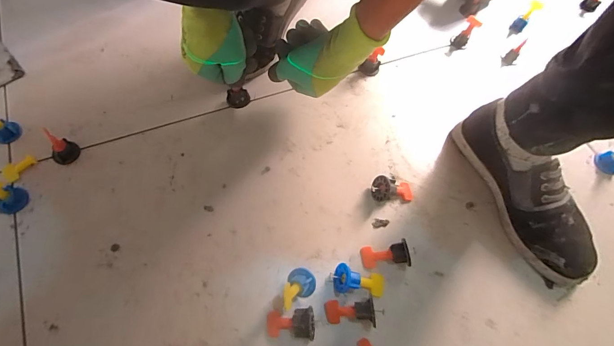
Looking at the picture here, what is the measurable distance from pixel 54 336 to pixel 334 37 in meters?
0.436

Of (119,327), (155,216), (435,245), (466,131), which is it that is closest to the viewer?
(119,327)

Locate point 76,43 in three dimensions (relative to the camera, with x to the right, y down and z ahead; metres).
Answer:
(-0.363, -0.203, 0.501)

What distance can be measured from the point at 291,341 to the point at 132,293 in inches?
7.22

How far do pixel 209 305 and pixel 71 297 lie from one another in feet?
0.488

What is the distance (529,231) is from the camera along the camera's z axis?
0.453 meters

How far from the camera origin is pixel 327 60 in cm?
39.2

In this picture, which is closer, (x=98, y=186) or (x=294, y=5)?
(x=98, y=186)

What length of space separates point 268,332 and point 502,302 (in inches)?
11.13

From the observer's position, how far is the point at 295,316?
0.378 metres

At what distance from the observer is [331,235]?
442 millimetres

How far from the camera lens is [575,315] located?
448mm

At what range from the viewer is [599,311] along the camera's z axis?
0.457m

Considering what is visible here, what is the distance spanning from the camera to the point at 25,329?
33.7 cm

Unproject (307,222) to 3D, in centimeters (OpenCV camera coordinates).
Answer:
(-0.1, 6.2, 44.5)

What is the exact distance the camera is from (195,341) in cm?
36.3

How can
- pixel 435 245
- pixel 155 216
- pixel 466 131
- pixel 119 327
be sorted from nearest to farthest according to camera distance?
pixel 119 327 → pixel 155 216 → pixel 435 245 → pixel 466 131

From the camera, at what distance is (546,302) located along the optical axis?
0.450 m

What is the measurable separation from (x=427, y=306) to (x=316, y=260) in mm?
139

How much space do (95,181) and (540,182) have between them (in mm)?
552

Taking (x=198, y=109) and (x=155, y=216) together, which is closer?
(x=155, y=216)

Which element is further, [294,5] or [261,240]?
[294,5]

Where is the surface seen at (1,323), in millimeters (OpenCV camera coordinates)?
(-315, 155, 334)
